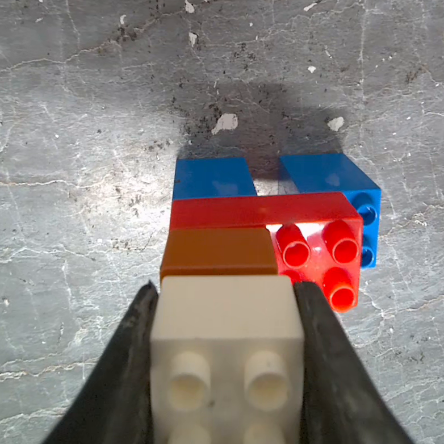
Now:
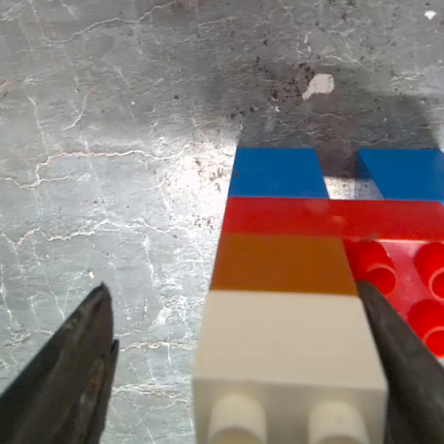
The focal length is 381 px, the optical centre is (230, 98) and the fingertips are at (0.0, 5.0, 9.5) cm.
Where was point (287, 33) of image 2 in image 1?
[199, 79]
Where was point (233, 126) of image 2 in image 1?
[151, 157]
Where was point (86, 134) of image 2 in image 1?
[7, 165]
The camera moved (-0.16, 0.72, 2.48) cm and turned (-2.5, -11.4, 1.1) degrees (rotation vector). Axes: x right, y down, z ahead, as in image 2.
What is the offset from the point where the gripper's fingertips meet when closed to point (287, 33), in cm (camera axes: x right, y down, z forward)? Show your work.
Match in image 1: (199, 79)
Lens distortion: small, but non-square pixels can throw off triangulation
Depth by eye ≈ 14.2 cm
Right of the camera = (x - centre x) × depth / focal length = (287 - 230) × 14.2 / 381 = 2.1 cm
Down from the camera = (y - centre y) × depth / focal length = (33 - 98) × 14.2 / 381 = -2.4 cm
Offset = (right, down, depth) - fingertips = (2.1, -2.4, 14.2) - (0.0, 5.0, 9.5) = (2.1, -7.4, 4.7) cm
Between the fingers? no
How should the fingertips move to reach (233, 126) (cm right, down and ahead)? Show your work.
Match in image 1: (151, 157)
Lens distortion: small, but non-square pixels can throw off triangulation
Depth by eye ≈ 15.2 cm
Right of the camera = (x - centre x) × depth / focal length = (233 - 230) × 15.2 / 381 = 0.1 cm
Down from the camera = (y - centre y) × depth / focal length = (126 - 98) × 15.2 / 381 = 1.1 cm
Offset = (right, down, depth) - fingertips = (0.1, 1.1, 15.2) - (0.0, 5.0, 9.5) = (0.1, -3.9, 5.7) cm
Between the fingers? no
